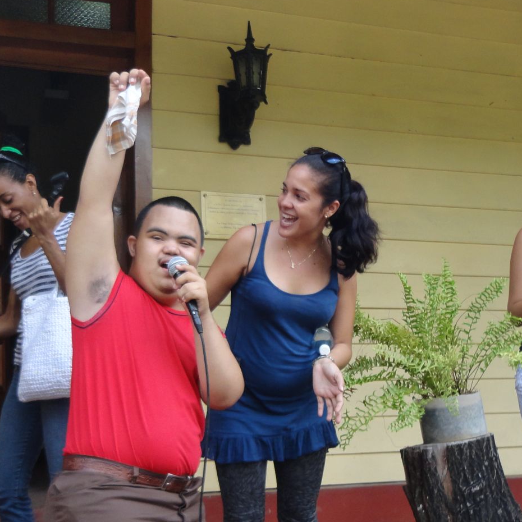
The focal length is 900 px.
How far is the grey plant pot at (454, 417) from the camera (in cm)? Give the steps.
Edges: (420, 425), (484, 414)
Physical size ≈ 22.3 cm
Size in pixels = sqrt((484 - 420)^2 + (425 - 414)^2) = 65 px
Depth = focal length * physical size / size in pixels = 900 * 22.3 / 65 = 308.8 cm
